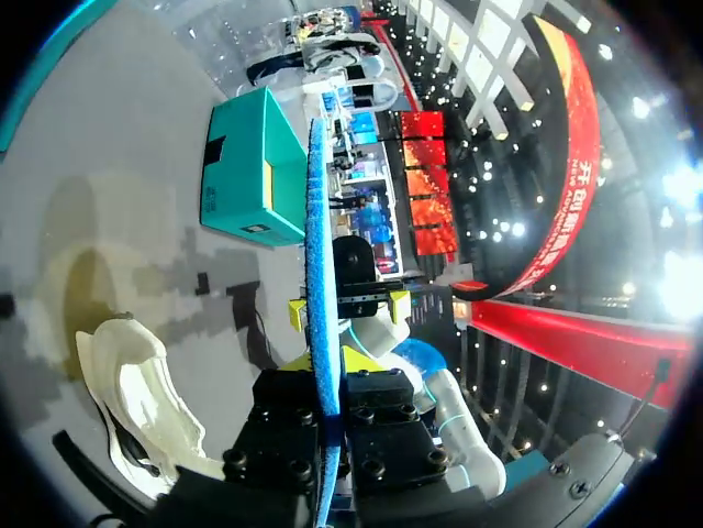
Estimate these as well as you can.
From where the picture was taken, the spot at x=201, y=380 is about 0.31 metres away.
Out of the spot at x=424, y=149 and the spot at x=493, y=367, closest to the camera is the spot at x=493, y=367.
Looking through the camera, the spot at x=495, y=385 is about 4.94 metres away.
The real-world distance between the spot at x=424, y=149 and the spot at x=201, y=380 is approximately 7.78 metres.
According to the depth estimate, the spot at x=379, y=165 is 6.68 metres from the camera.
